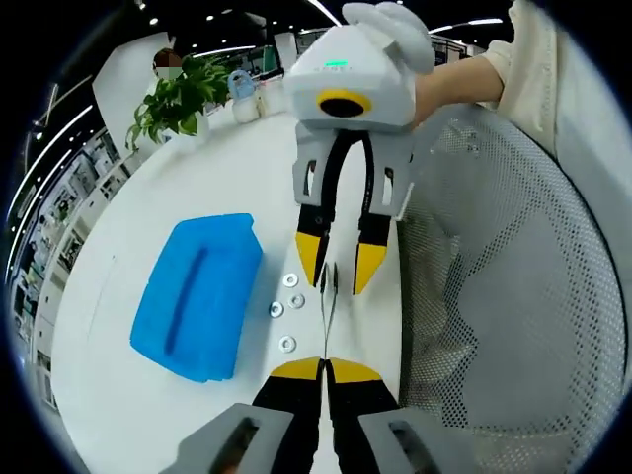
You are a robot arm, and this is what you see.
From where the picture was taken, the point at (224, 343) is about 152 mm away.
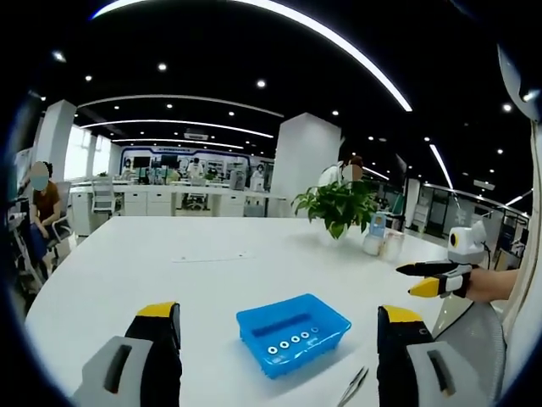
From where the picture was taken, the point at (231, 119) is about 4107 mm away.
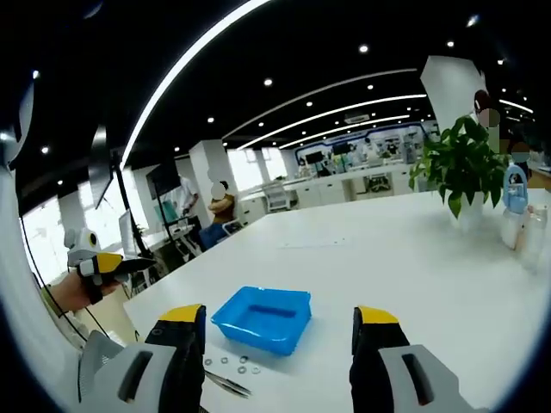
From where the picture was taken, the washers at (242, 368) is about 220 mm away.
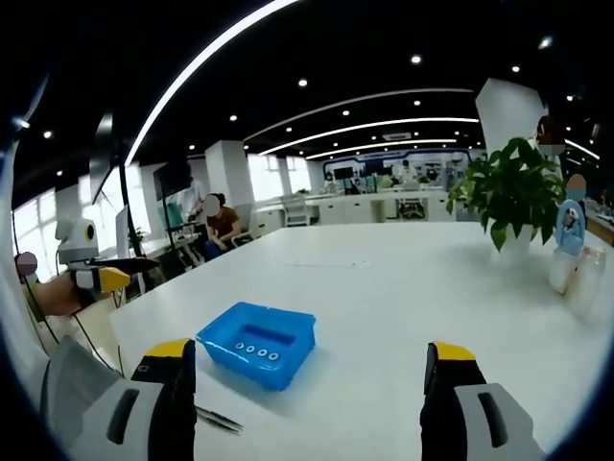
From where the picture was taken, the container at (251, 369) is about 218 mm away.
